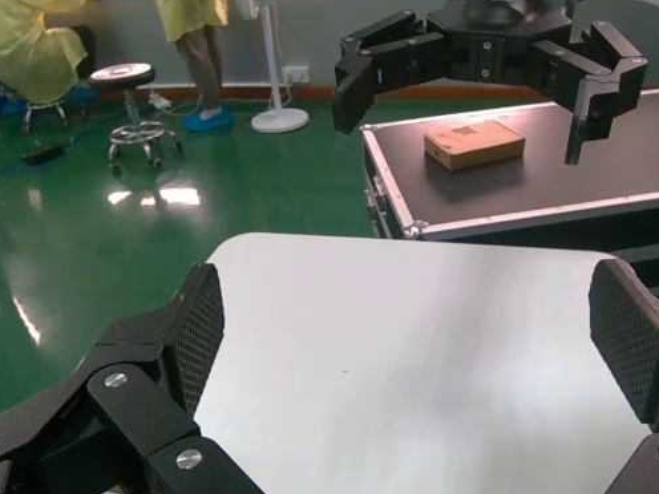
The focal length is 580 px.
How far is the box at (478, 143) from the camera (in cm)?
167.6
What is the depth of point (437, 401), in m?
0.577
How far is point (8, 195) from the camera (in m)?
2.688
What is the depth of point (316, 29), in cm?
358.1
